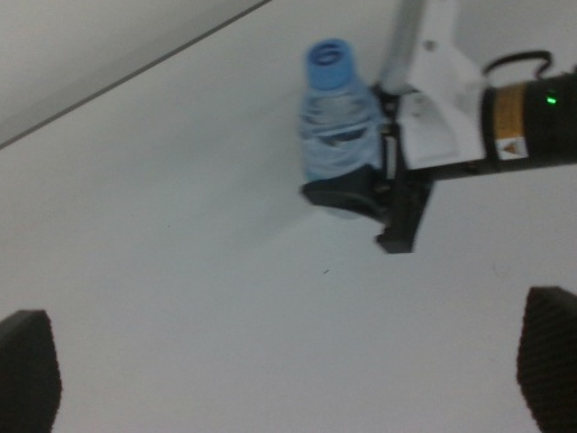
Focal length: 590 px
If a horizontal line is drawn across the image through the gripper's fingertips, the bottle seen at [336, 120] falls above it.
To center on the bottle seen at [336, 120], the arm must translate right.
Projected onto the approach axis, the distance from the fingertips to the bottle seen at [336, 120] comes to 27.3 centimeters.
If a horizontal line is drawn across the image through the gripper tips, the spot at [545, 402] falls below it.
